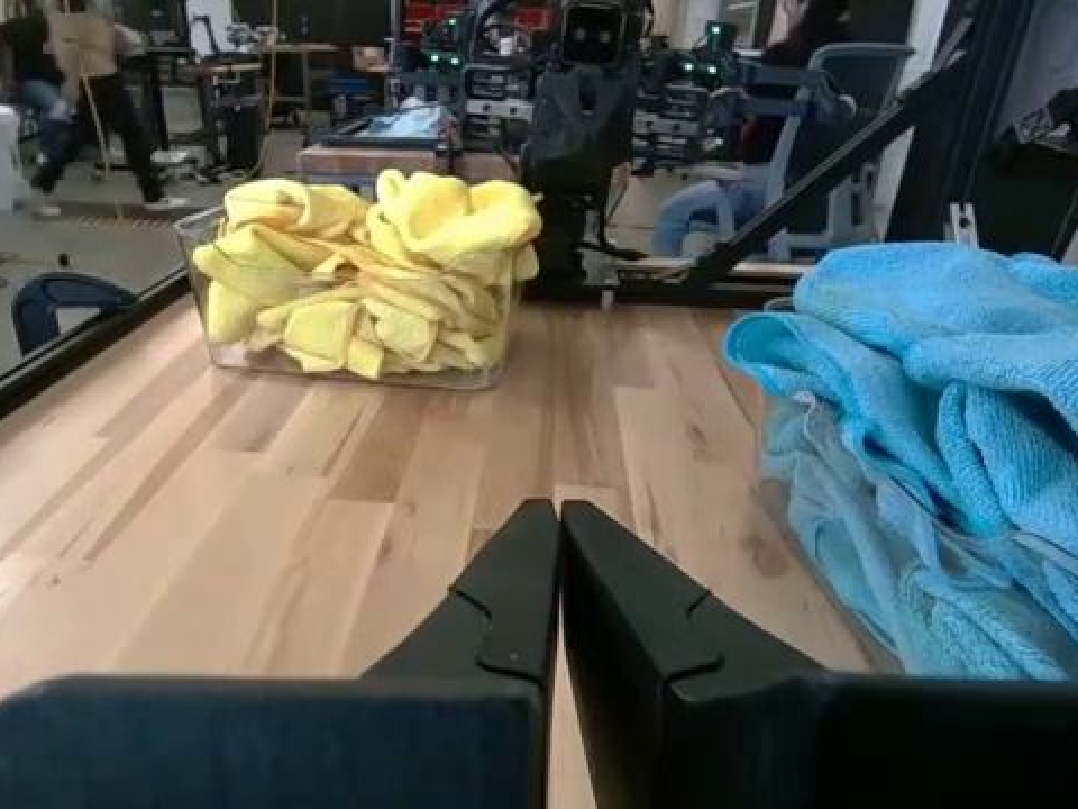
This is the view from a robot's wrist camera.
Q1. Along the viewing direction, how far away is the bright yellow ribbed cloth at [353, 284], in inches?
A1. 20.4in.

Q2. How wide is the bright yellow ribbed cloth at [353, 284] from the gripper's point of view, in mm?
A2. 121mm.

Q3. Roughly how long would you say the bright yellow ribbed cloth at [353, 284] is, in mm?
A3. 237mm.

